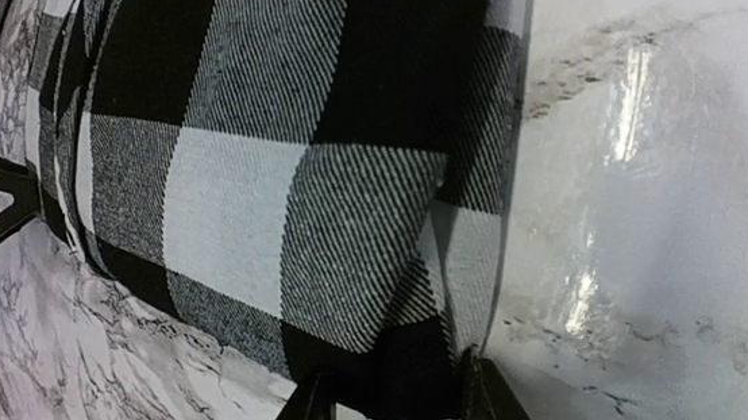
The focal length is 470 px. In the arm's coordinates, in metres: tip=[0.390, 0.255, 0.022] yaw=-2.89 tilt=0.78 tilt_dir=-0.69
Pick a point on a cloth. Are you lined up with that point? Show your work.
Cloth: at (280, 56)
Going straight down, the gripper lands at: (389, 393)
Gap right in the image ≈ -0.012 m
Gap up in the image ≈ 0.071 m
Image right, in the arm's axes = (cos(yaw), sin(yaw)) = (cos(-2.89), sin(-2.89)) = (-0.969, -0.249)
Image up, in the arm's axes = (-sin(yaw), cos(yaw)) = (0.249, -0.969)
Move = gap right · image right + gap up · image up = -0.012 · (-0.969, -0.249) + 0.071 · (0.249, -0.969) = (0.029, -0.066) m
Goal = tip + move = (0.390, 0.255) + (0.029, -0.066) = (0.419, 0.189) m
Length of the move = √(0.029² + (-0.066)²) = 0.072 m
Lined up (within 0.02 m)? 0.072 ≥ 0.02, so no
